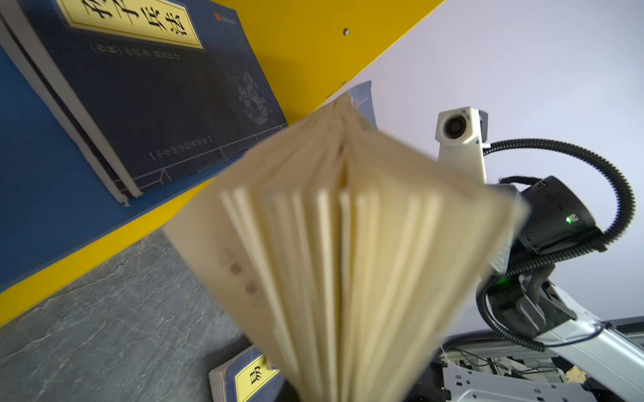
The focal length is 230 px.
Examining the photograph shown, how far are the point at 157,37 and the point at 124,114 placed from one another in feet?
0.221

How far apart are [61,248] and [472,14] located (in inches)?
25.27

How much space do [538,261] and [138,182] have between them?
340mm

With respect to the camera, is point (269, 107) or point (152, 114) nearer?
point (152, 114)

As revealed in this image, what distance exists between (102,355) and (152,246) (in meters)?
0.100

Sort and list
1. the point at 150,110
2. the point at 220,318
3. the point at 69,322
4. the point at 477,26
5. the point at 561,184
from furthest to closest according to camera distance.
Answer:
the point at 477,26
the point at 220,318
the point at 561,184
the point at 69,322
the point at 150,110

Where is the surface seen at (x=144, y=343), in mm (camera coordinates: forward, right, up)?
(224, -180, -136)

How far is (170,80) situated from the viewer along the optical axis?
161 millimetres

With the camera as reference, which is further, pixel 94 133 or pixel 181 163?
pixel 181 163

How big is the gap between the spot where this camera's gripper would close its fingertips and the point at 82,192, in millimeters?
146

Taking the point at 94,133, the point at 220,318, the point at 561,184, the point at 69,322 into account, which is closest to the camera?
the point at 94,133

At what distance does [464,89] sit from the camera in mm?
492

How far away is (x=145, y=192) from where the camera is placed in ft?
0.439

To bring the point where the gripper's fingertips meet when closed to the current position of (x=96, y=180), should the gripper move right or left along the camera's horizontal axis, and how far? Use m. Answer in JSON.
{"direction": "left", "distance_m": 0.131}

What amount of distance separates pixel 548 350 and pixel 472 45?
50.1 centimetres

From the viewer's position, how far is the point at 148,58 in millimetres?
150

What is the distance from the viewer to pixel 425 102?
0.520 meters

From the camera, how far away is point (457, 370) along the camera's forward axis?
15.20 inches

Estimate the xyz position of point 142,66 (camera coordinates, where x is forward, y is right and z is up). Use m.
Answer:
(0.145, -0.119, 0.079)

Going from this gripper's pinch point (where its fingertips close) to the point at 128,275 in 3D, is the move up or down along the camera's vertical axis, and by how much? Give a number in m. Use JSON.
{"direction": "down", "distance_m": 0.025}

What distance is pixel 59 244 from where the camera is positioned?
0.111 meters

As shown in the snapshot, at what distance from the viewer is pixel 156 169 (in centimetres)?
14.0

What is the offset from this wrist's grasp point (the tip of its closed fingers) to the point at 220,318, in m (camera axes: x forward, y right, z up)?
(0.196, -0.134, -0.093)

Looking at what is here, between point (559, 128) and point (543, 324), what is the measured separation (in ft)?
1.423

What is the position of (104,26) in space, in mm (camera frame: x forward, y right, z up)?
(130, -128, 93)

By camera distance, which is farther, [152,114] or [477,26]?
[477,26]

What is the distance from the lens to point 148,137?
0.457 feet
